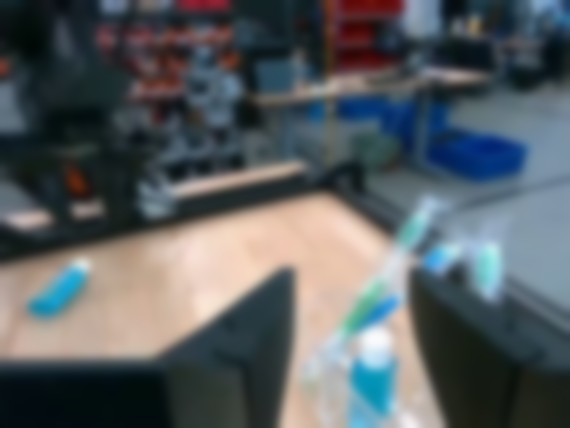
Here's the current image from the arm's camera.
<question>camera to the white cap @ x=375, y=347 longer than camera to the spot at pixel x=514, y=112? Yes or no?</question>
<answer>No.</answer>
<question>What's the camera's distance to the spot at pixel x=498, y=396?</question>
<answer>60 millimetres.</answer>
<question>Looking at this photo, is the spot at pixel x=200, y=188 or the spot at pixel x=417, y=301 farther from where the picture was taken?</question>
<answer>The spot at pixel x=200, y=188.</answer>
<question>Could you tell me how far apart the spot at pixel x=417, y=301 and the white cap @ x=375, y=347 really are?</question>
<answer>184 millimetres.</answer>
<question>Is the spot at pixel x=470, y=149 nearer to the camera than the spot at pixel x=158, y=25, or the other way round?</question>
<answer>The spot at pixel x=158, y=25.</answer>
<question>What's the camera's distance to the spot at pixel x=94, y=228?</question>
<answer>626 millimetres.</answer>
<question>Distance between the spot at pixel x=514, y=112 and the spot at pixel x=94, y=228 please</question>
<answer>5104 millimetres.</answer>
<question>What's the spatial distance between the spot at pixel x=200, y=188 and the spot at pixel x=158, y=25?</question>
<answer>1588 millimetres.</answer>
